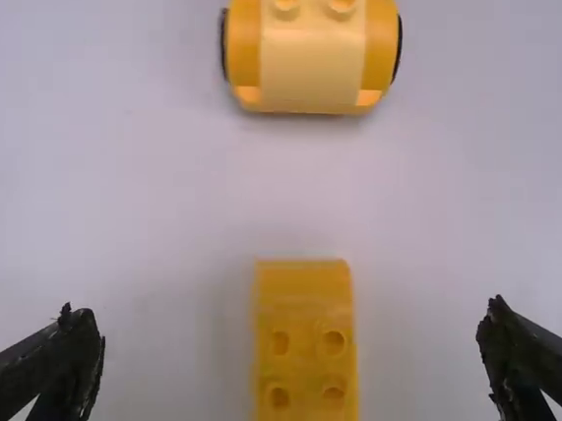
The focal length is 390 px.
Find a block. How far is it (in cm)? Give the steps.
Pixel: (306, 344)
Edge pixels: (255, 342), (356, 340)
Apparent size = √((356 - 255)² + (342 - 340)²) = 101 px
Real size ≈ 3.0 cm
Depth = focal length × real size / apparent size = 390 × 3.0 / 101 = 11.6 cm
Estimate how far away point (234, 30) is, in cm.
11.9
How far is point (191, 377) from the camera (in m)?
0.14
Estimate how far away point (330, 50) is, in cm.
11.4
